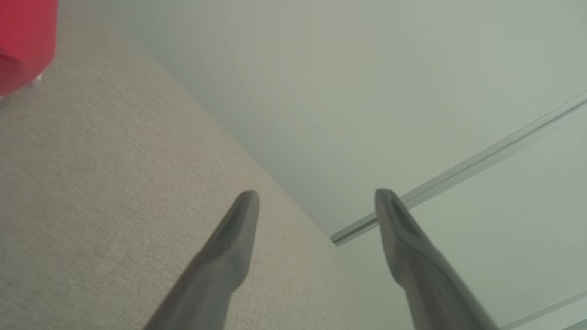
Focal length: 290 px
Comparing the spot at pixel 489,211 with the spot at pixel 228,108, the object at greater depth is the spot at pixel 489,211.
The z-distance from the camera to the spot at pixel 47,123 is 227 millimeters.
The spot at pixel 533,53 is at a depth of 686 millimeters.
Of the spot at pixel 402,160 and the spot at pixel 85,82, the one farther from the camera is the spot at pixel 402,160.
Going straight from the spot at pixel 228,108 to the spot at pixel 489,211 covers 883 millimeters.
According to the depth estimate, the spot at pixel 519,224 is 924 millimeters from the camera.
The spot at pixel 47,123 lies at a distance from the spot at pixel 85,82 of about 73 millimeters.
